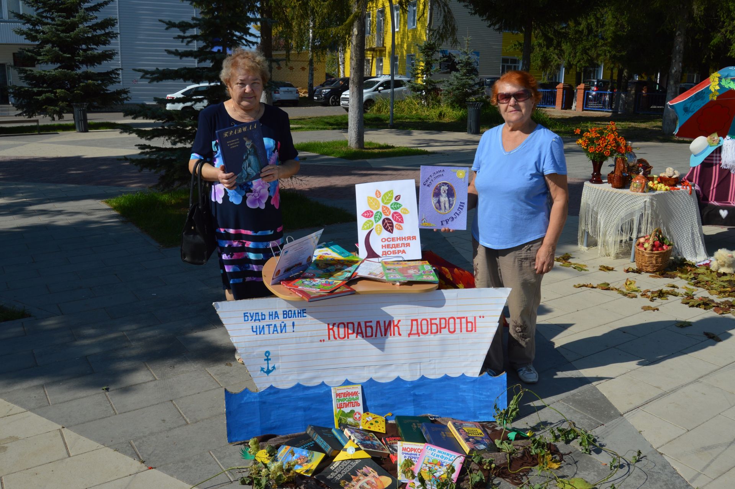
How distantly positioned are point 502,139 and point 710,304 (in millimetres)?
3186

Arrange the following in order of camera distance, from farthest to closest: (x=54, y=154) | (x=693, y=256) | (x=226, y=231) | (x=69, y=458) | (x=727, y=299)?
(x=54, y=154) > (x=693, y=256) > (x=727, y=299) > (x=226, y=231) > (x=69, y=458)

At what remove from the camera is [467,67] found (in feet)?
80.3

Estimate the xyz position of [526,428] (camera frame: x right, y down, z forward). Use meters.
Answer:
(0.93, 1.08, 3.52)

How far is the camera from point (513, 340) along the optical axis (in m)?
4.00

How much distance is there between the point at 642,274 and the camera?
6.46m

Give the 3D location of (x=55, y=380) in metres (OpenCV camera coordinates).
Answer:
(-2.13, 0.93, 4.09)

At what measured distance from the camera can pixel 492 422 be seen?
3510mm

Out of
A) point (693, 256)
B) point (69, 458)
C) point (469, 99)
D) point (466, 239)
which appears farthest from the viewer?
point (469, 99)

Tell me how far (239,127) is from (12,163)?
13.5 metres

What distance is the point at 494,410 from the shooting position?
11.6 feet

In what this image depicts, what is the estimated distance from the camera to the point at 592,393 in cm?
397

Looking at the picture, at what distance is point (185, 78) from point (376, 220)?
20.6ft

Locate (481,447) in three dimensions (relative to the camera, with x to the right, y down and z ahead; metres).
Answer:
(0.59, 1.06, 3.12)

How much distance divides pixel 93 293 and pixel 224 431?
2.92m

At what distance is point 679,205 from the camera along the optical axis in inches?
268

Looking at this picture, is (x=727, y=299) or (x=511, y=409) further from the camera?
(x=727, y=299)

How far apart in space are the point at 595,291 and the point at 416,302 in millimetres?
3217

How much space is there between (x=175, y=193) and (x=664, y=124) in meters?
18.1

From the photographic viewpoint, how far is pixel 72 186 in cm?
1147

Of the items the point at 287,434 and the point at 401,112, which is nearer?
the point at 287,434

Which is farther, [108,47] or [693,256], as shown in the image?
[108,47]

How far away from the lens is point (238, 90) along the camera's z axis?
3.54 metres
